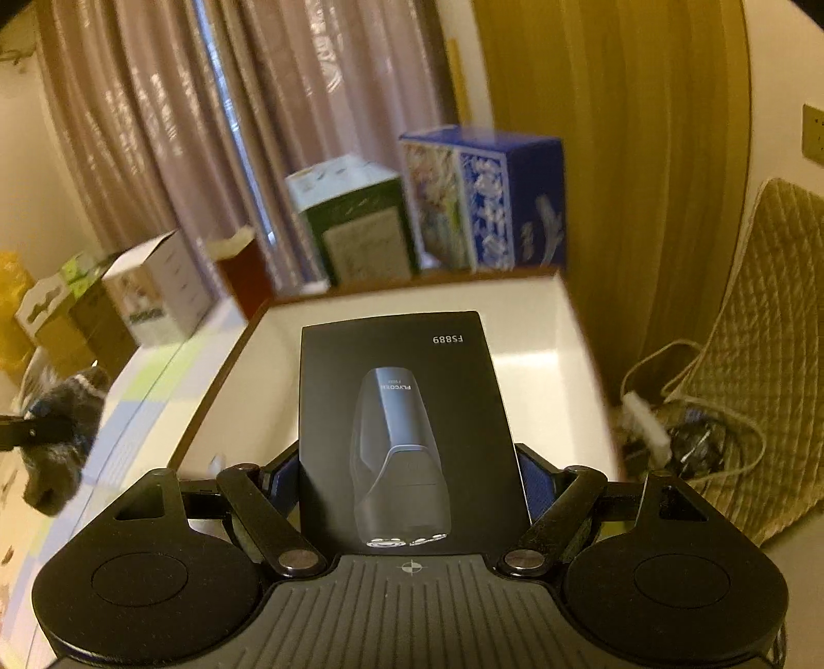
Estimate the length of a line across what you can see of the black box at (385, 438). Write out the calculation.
True size ~ 6.8 cm
Opposite edges: (299, 441), (510, 434)
Size in the image = sqrt((510 - 299)**2 + (441 - 434)**2) = 211 px
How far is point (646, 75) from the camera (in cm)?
38.9
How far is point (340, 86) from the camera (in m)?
1.066
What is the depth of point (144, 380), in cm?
59.0
